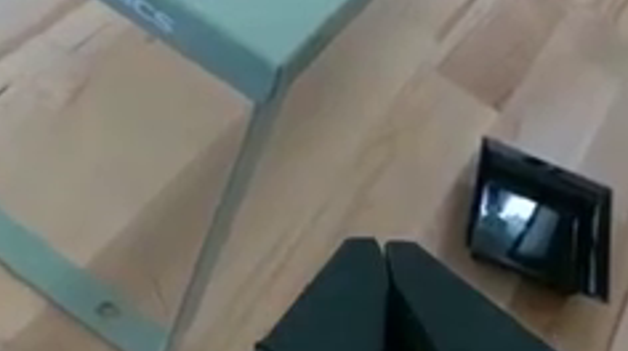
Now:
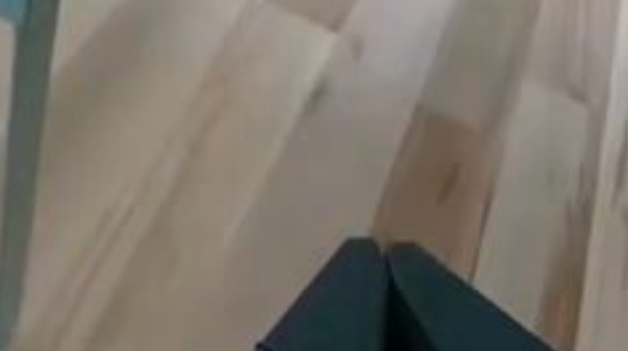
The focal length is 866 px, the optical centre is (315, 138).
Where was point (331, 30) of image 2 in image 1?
[493, 106]
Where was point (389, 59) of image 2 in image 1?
[546, 142]
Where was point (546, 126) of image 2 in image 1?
out of view
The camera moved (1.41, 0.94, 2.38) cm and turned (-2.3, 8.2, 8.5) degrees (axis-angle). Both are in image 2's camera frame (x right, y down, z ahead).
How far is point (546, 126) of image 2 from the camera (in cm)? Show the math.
In image 1: out of view, so can't triangulate
Estimated depth ≈ 39.2 cm
